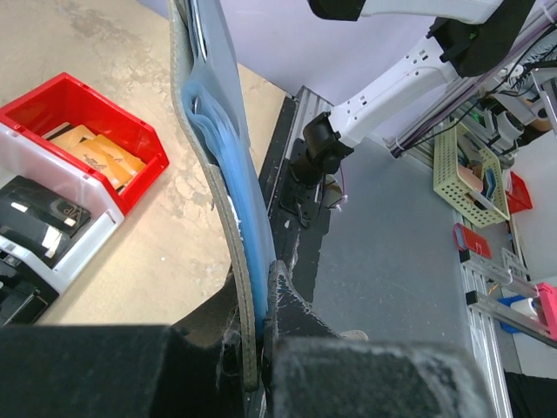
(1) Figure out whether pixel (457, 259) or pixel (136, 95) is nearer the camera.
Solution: pixel (136, 95)
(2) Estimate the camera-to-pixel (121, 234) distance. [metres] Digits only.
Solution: 0.473
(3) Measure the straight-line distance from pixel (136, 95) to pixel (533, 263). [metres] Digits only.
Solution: 3.048
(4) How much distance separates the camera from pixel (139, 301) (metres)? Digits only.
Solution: 0.443
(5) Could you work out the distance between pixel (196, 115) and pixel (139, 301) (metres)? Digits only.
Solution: 0.420
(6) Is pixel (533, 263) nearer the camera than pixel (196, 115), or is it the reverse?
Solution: pixel (196, 115)
